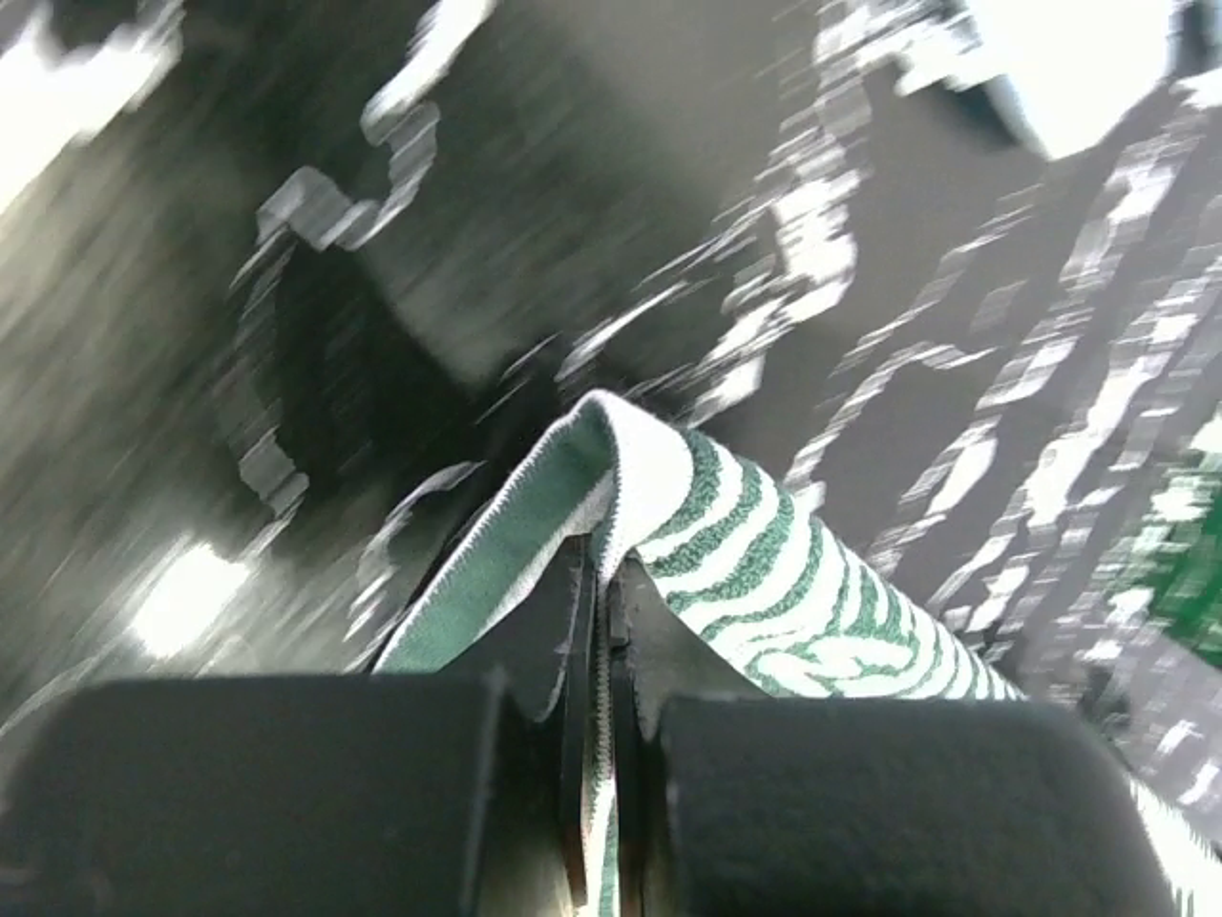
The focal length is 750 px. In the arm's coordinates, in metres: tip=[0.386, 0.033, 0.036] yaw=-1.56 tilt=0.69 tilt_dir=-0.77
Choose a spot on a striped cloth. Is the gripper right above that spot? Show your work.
Striped cloth: at (745, 564)
Going straight down, the gripper lands at: (551, 515)
Offset right in the image ≈ 0.031 m
Offset up in the image ≈ -0.005 m
Image right, in the arm's axes = (cos(yaw), sin(yaw)) = (cos(-1.56), sin(-1.56)) = (0.011, -1.000)
Image up, in the arm's axes = (-sin(yaw), cos(yaw)) = (1.000, 0.011)
Move = offset right × image right + offset up × image up = 0.031 × (0.011, -1.000) + (-0.005) × (1.000, 0.011) = (-0.005, -0.031) m
Target = tip + move = (0.386, 0.033) + (-0.005, -0.031) = (0.381, 0.002) m
Distance to move = √((-0.005)² + (-0.031)²) = 0.031 m
Lined up (within 0.02 m)? 0.031 ≥ 0.02, so no
